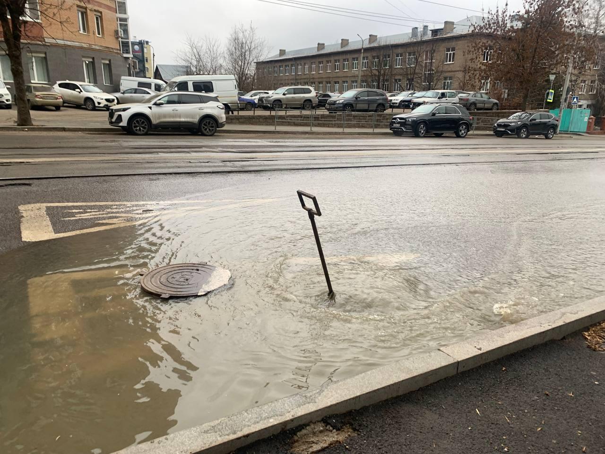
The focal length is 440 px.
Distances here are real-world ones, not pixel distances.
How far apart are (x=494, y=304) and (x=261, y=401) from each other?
7.97 ft

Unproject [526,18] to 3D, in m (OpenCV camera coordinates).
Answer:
(19.04, -17.75, 37.69)

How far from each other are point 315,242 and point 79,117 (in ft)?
76.8

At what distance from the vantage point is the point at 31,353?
9.59 feet

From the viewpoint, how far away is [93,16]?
3644 centimetres

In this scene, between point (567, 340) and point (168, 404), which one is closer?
point (168, 404)

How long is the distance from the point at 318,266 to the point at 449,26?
2731 inches

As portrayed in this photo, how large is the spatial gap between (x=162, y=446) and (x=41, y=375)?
1111 millimetres

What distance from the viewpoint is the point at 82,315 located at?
3.41 meters

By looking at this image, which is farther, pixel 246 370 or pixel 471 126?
pixel 471 126

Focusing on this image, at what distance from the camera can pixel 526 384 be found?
2.86m

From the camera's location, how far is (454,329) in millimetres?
3490

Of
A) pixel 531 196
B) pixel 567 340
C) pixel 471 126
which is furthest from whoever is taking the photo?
pixel 471 126

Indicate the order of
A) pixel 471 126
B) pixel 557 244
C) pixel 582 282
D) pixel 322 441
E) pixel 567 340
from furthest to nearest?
1. pixel 471 126
2. pixel 557 244
3. pixel 582 282
4. pixel 567 340
5. pixel 322 441

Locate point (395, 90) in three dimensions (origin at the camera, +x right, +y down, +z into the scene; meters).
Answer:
(14.17, -20.70, 67.25)

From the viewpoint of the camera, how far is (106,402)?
252 cm

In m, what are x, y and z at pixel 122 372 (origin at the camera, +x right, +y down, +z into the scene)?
(-1.13, 0.92, 2.78)

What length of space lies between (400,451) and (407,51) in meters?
70.2

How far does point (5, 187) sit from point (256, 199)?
4.22m

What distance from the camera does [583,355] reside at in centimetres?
322

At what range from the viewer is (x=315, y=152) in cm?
1491

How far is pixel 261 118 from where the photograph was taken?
87.4ft

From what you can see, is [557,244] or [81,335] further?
[557,244]
